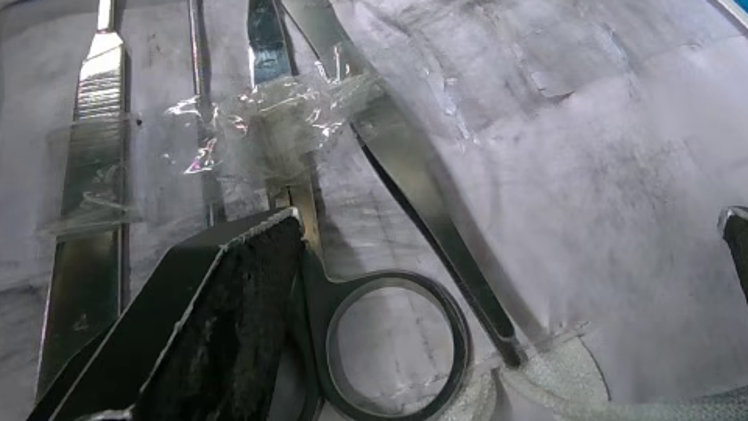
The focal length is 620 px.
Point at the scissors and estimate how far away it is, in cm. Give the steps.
Location: (323, 298)
Edges: (294, 317), (466, 325)
Span in pixels = sqrt((466 - 294)**2 + (325 - 317)**2) = 172 px
Actual span ~ 2.7 cm
Distance = focal length * actual span / span in pixels = 620 * 2.7 / 172 = 9.7 cm
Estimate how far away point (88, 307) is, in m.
0.093
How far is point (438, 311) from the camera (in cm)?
9.8
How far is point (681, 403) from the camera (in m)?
0.086
